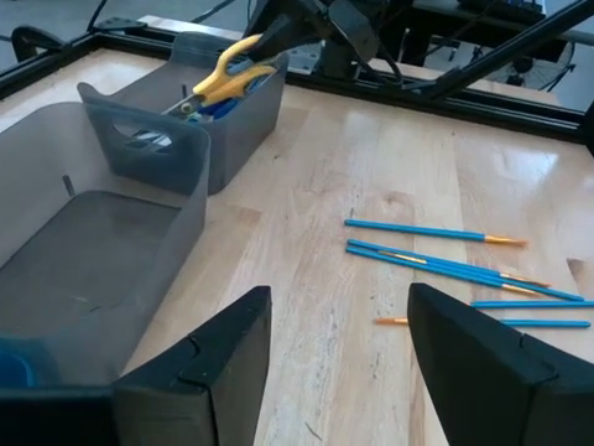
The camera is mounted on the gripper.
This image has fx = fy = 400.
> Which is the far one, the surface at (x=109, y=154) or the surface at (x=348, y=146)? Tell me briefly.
The surface at (x=348, y=146).
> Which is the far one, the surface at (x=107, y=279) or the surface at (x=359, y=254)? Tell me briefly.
The surface at (x=359, y=254).
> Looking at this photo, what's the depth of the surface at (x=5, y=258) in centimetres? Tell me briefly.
Around 29.2 cm.
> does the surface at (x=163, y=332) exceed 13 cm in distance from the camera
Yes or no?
Yes
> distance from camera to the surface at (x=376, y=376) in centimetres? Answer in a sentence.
The depth is 25.9 cm.
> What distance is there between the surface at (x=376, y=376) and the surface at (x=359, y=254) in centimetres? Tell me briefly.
roughly 10.8 cm
